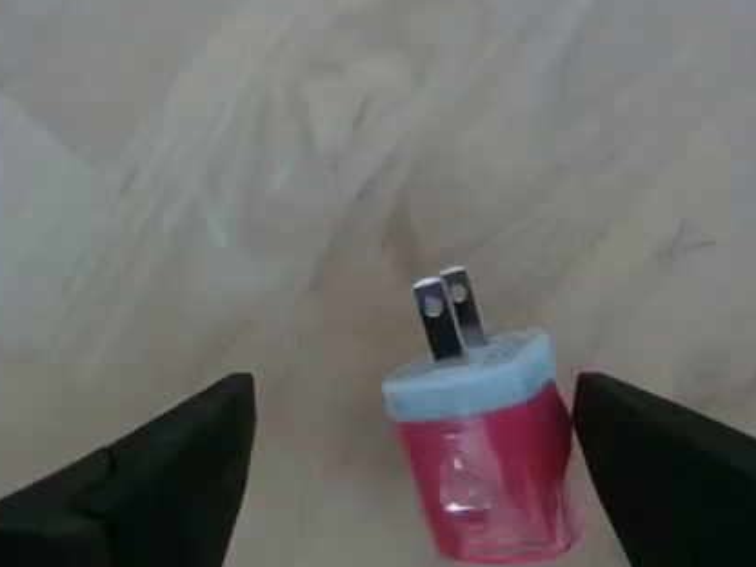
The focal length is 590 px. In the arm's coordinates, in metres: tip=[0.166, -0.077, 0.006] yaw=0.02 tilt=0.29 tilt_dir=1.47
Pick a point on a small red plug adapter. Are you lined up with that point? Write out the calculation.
Small red plug adapter: pixel (478, 462)
Where the gripper would land: (411, 392)
Gap right in the picture ≈ 0.011 m
Gap up in the picture ≈ -0.009 m
Picture right, in the arm's axes = (cos(yaw), sin(yaw)) = (cos(0.02), sin(0.02)) = (1.000, 0.020)
Picture up, in the arm's axes = (-sin(yaw), cos(yaw)) = (-0.020, 1.000)
Move = gap right · picture right + gap up · picture up = 0.011 · (1.000, 0.020) + (-0.009) · (-0.020, 1.000) = (0.011, -0.009) m
Goal = tip + move = (0.166, -0.077) + (0.011, -0.009) = (0.177, -0.086) m
Distance to move = √(0.011² + (-0.009)²) = 0.014 m
Lined up (within 0.02 m)? 0.014 < 0.02, so yes
